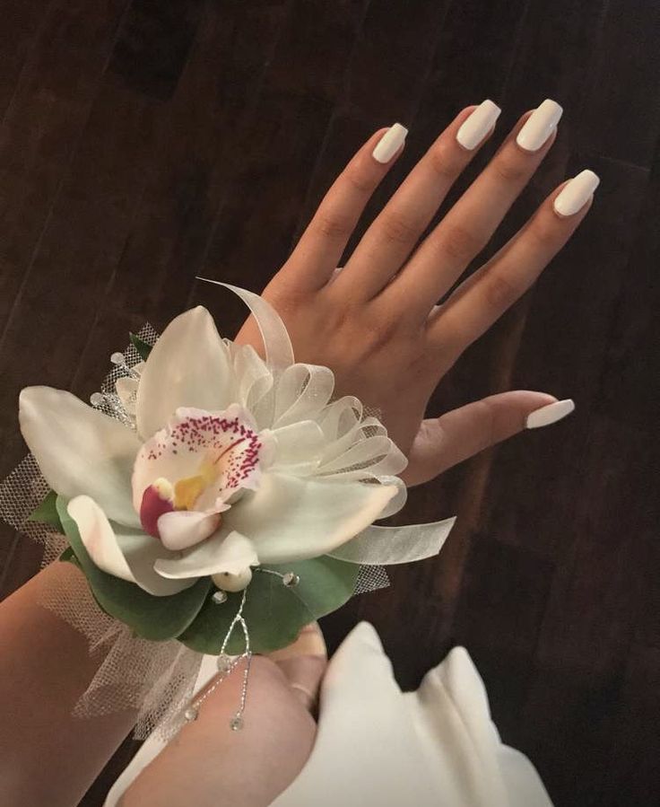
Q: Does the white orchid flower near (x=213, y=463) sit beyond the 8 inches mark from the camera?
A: Yes.
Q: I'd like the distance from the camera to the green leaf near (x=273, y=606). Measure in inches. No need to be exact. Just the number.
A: 14
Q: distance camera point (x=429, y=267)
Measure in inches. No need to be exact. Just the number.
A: 17
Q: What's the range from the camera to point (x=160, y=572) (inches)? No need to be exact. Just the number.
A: 13
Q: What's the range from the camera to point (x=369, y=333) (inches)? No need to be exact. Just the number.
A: 17
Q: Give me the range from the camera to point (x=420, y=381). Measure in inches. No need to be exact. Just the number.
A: 17
